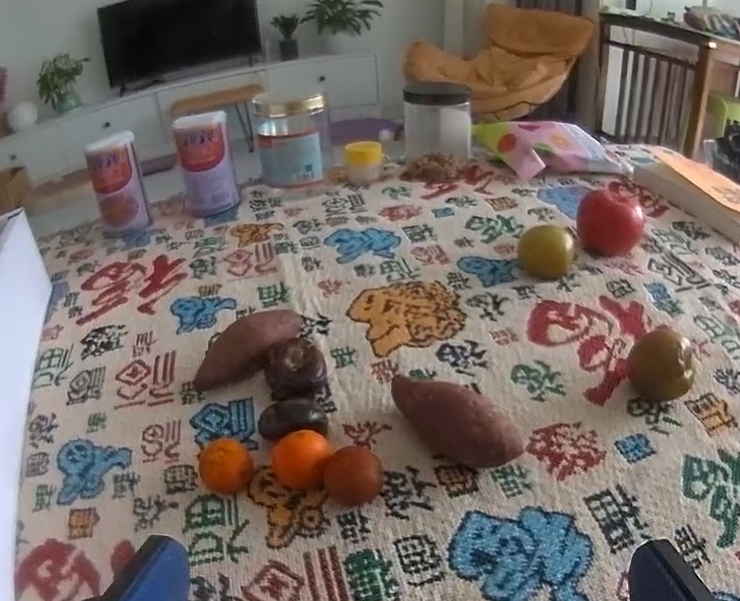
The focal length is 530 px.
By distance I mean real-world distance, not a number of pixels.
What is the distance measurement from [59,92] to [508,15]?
7.854 ft

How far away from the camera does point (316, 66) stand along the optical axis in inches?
107.87

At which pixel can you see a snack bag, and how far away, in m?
[543,147], 0.649 m

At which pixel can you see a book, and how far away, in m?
(716, 195), 0.555 m

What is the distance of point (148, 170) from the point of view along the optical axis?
257.0 cm

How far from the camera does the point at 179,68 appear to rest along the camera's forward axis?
104.84 inches

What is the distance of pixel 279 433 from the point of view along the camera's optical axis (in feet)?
0.99

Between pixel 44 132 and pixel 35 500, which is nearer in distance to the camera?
pixel 35 500

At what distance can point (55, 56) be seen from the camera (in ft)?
7.92

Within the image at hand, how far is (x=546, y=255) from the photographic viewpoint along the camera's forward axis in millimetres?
441

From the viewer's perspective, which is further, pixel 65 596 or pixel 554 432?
pixel 554 432

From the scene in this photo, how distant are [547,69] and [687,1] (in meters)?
1.27

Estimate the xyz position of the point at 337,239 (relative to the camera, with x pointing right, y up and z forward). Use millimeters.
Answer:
(-33, 62, 544)

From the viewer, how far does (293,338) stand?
367 mm

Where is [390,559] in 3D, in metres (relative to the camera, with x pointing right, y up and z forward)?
(0.009, -0.129, 0.245)

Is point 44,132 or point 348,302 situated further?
point 44,132

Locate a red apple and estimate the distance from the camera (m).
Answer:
(609,220), 0.471 m

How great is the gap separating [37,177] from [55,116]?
1.183 ft

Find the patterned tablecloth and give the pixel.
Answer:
(499, 597)

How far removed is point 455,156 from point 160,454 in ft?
1.69

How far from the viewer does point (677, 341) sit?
1.012ft
